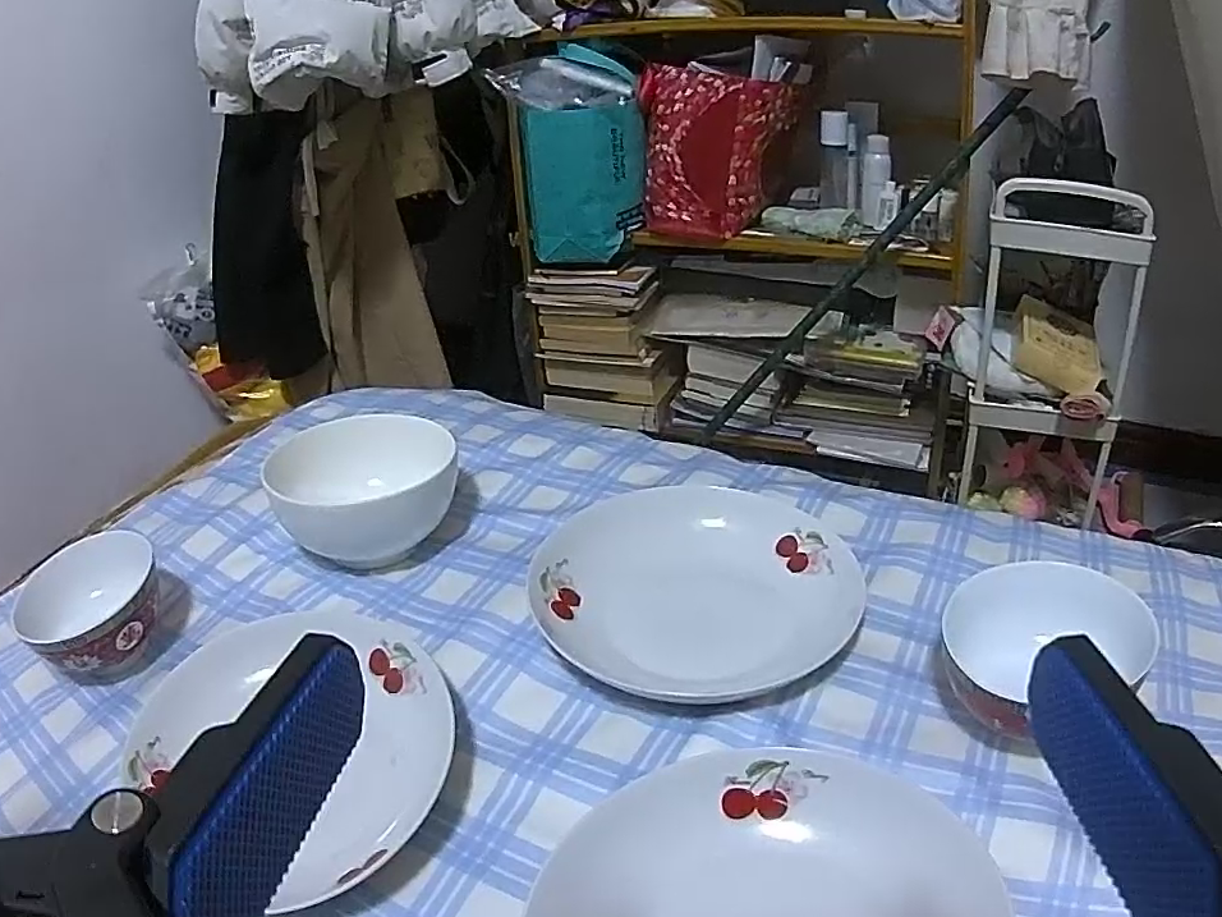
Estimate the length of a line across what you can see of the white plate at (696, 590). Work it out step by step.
Real span ~ 19.0 cm
Edge pixels: (529, 594), (866, 594)
Span in the image = 866 - 529 = 337 px
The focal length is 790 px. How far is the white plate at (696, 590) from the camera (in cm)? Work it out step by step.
Distance from the camera = focal length * real span / span in the image = 790 * 19.0 / 337 = 44.5 cm
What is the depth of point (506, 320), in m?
1.35
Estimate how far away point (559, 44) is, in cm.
106.9
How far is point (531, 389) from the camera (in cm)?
137.6
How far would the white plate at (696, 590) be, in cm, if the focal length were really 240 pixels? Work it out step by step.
Distance from the camera = focal length * real span / span in the image = 240 * 19.0 / 337 = 13.5 cm
